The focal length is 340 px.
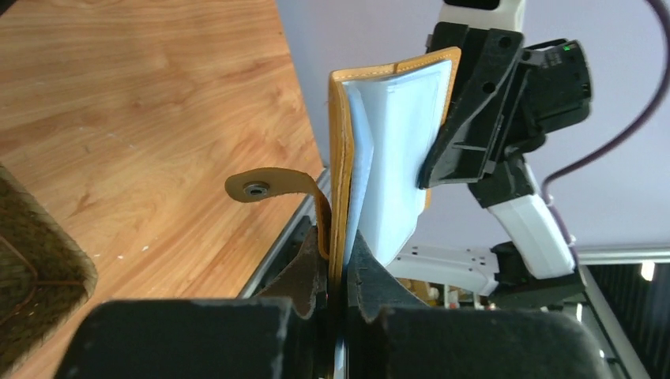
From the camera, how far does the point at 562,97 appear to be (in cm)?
28.0

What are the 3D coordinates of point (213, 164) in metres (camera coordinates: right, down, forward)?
(-0.163, -0.036, 0.434)

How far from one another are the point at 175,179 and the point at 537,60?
0.354 m

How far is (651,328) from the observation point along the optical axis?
340.5 centimetres

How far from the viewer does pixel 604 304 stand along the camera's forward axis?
402.4 centimetres

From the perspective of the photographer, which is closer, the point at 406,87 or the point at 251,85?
the point at 406,87

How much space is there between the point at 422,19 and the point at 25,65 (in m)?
0.596

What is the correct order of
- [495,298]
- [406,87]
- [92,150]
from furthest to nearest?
[495,298] → [92,150] → [406,87]

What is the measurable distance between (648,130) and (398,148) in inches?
29.32

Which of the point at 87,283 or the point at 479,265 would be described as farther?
the point at 479,265

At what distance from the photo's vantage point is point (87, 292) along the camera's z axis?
0.694ft

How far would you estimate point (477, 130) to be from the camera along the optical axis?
0.762ft

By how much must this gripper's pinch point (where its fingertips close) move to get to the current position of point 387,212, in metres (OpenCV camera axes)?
(0.024, -0.008, 0.019)

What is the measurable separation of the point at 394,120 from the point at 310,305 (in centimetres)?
9.3

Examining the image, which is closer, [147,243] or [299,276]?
[299,276]

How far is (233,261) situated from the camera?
0.452 meters

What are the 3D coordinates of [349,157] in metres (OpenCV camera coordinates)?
(0.002, -0.010, 0.094)

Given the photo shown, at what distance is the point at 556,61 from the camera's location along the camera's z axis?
0.877ft

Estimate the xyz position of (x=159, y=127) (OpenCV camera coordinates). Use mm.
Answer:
(-191, -69, 358)

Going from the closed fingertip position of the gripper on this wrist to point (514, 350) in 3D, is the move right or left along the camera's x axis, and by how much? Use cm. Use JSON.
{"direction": "right", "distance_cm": 1.8}

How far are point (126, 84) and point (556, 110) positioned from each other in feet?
1.292

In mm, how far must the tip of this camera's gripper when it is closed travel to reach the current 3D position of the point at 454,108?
113

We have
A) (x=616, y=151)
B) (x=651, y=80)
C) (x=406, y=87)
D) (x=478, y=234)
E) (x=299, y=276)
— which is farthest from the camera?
(x=478, y=234)

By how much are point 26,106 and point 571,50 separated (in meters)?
0.413

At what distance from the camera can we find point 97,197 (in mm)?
288

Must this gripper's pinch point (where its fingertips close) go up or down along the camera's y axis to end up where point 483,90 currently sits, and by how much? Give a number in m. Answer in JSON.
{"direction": "up", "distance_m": 0.081}

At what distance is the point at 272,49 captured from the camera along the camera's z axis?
0.611 m
